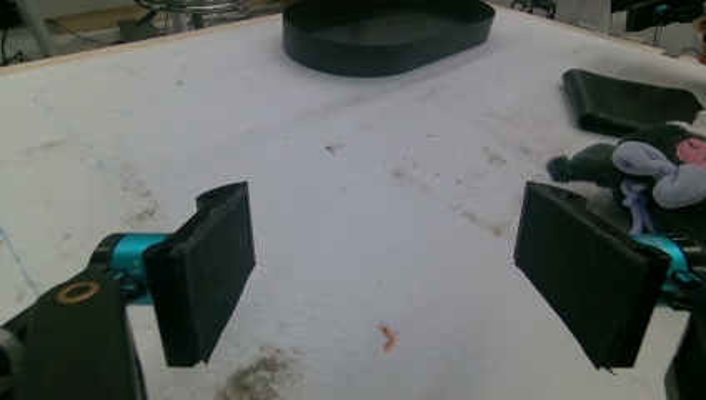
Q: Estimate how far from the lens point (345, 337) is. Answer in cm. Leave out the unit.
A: 14.6
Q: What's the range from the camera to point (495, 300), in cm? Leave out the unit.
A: 16.8
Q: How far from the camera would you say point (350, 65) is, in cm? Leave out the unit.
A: 33.2
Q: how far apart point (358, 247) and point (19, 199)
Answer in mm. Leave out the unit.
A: 178
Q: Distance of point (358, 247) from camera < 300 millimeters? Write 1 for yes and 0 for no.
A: 1
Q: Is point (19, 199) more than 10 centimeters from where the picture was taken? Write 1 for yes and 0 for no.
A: 1
